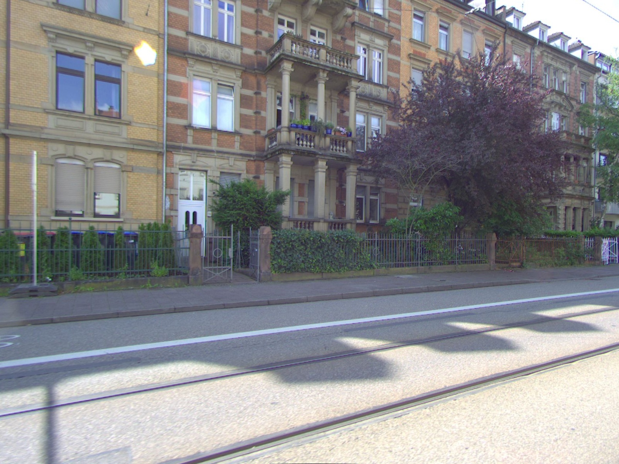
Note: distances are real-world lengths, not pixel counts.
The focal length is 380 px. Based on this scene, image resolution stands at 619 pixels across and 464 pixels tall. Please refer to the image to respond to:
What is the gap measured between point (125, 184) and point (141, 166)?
89 cm

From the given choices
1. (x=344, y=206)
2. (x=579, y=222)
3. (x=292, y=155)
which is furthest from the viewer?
(x=579, y=222)

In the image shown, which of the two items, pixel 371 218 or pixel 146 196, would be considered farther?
pixel 371 218

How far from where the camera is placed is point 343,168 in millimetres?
17796

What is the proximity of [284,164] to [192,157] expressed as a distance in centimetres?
388

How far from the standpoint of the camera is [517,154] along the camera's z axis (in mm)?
14068

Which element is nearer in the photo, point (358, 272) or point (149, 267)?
point (149, 267)

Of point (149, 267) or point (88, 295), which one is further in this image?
point (149, 267)

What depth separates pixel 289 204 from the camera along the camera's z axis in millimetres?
18435

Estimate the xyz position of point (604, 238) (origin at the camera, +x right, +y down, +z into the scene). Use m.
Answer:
(17.97, 0.39, 22.80)

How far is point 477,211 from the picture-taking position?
626 inches

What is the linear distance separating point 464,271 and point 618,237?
50.6 feet

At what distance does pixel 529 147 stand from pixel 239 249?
35.4ft

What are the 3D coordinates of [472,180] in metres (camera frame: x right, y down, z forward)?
(6.44, -1.95, 14.87)

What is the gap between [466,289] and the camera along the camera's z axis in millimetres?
10578

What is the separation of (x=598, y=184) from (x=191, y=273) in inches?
1186

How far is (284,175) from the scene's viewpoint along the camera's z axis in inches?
630

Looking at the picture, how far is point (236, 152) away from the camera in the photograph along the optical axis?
55.7ft

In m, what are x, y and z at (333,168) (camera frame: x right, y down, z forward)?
(1.24, -3.08, 19.23)

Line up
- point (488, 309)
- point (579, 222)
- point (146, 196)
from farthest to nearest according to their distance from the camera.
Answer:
point (579, 222), point (146, 196), point (488, 309)

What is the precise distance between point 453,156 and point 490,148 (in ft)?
4.04

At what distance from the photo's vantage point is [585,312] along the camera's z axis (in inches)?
293

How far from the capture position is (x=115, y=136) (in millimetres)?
14571
